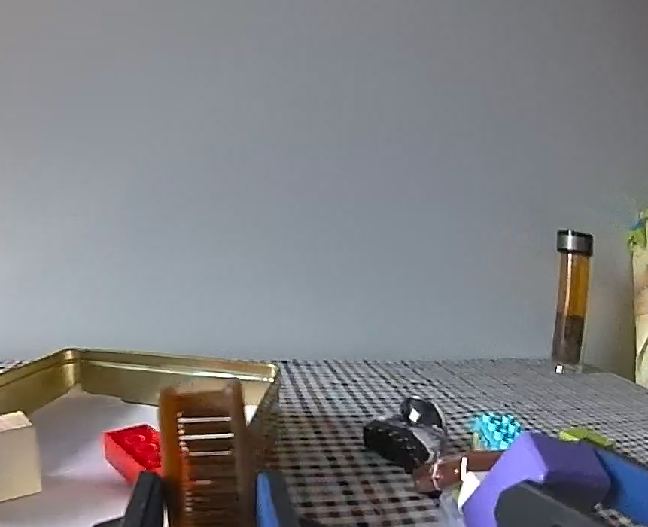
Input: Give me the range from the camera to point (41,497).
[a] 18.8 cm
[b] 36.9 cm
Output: a
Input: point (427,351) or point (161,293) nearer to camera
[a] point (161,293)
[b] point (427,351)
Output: a
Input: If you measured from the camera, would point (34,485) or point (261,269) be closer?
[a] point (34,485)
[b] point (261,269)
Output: a
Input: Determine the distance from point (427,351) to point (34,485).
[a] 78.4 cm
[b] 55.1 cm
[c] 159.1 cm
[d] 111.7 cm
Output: b
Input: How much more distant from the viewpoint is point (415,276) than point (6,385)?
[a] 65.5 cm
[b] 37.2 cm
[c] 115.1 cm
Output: b
